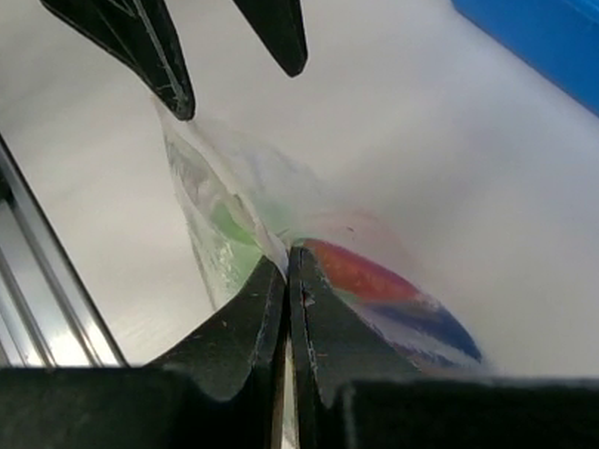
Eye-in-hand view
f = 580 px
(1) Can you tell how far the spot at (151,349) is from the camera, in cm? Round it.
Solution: About 45cm.
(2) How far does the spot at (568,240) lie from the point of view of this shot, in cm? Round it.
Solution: Around 44cm.
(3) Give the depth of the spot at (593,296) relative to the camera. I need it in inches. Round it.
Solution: The depth is 17in.
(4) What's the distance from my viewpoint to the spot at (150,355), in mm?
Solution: It's 446mm away.
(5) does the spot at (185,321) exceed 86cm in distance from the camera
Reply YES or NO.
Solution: NO
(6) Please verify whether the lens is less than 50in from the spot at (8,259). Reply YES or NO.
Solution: YES
